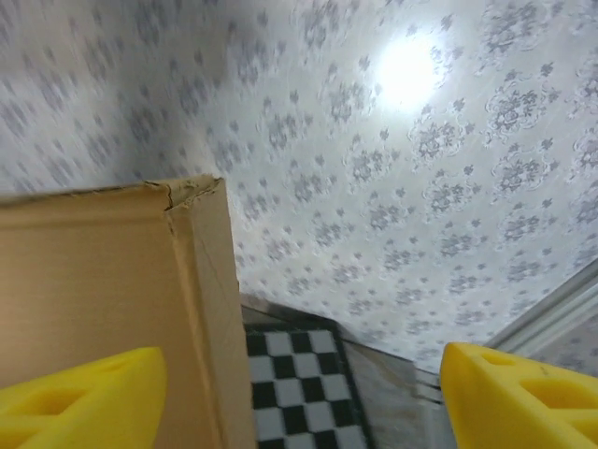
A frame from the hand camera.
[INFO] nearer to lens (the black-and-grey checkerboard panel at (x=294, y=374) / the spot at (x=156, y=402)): The spot at (x=156, y=402).
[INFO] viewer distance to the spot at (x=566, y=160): 42.6 cm.
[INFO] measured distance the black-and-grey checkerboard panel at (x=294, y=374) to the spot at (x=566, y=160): 47.3 cm.
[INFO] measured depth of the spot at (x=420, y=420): 63.6 cm.
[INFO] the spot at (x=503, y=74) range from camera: 37.9 cm.
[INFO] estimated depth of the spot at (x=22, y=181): 56.3 cm.
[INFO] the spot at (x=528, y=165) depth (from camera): 43.7 cm.
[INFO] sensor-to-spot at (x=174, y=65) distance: 42.0 cm.
